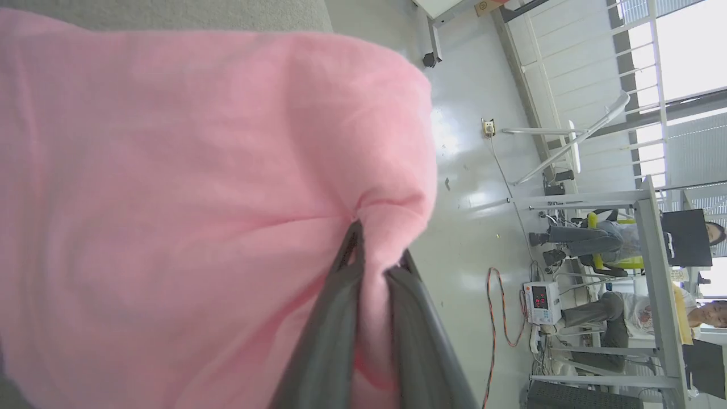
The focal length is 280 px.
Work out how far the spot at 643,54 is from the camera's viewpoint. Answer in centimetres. Roughly 233 cm from the viewpoint.
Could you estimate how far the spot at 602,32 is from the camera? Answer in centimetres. I'd estimate 240 cm.
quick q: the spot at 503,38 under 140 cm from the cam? no
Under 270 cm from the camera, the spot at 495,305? yes
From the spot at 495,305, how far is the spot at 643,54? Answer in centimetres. About 267 cm, straight-line.
